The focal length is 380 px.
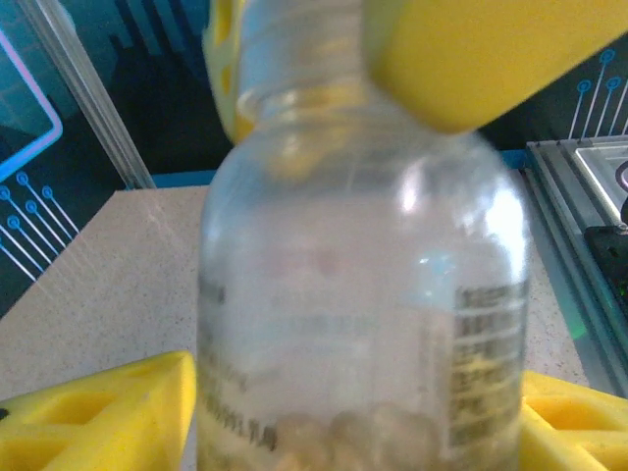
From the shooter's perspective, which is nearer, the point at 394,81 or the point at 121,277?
the point at 394,81

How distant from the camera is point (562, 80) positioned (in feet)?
1.771

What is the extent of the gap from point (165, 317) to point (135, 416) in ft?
1.451

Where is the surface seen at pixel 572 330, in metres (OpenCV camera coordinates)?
(0.250, 0.092, 0.366)

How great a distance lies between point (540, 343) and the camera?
0.361 metres

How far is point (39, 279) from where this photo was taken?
22.69 inches

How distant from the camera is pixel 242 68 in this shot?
60mm

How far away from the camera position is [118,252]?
593 millimetres

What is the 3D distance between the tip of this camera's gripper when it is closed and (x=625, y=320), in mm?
399

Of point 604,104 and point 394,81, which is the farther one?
point 604,104

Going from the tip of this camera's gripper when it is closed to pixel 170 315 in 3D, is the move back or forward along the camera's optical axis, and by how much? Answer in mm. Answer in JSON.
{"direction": "forward", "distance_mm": 382}

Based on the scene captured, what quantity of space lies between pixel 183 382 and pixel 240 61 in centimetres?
6.9

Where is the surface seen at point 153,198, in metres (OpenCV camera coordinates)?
(-0.294, -0.067, 0.698)

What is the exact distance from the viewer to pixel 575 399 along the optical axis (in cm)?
6.8

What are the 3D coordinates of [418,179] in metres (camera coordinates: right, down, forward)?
(0.012, -0.006, 0.043)

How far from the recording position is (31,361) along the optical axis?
0.457 m

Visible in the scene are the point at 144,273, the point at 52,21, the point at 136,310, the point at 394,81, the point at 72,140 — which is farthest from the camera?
the point at 72,140

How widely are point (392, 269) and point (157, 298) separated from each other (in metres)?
0.512

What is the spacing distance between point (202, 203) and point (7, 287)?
0.301 metres

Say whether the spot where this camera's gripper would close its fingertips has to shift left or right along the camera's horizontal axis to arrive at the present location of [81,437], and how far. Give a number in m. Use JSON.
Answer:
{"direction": "left", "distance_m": 0.036}

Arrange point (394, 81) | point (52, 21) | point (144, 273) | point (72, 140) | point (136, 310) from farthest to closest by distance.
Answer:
point (72, 140)
point (52, 21)
point (144, 273)
point (136, 310)
point (394, 81)

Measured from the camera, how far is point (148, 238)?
1.987 feet

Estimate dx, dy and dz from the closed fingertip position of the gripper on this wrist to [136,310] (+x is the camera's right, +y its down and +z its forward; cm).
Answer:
(-23.0, 6.3, 39.8)

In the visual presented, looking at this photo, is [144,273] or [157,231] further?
[157,231]

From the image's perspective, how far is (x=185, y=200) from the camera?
2.207 ft

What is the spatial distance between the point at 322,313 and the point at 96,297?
57.1 cm

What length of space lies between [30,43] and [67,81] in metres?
0.069
